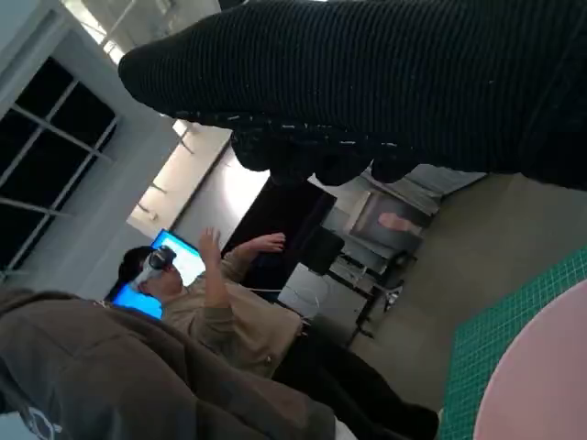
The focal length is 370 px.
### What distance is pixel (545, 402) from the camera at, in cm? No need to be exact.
around 25 cm

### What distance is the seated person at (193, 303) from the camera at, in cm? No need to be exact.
around 122 cm

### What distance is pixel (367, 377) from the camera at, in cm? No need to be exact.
around 118 cm

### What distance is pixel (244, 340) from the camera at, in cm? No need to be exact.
around 114 cm

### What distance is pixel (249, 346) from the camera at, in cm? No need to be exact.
around 114 cm

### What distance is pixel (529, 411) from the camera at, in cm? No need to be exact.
around 24 cm

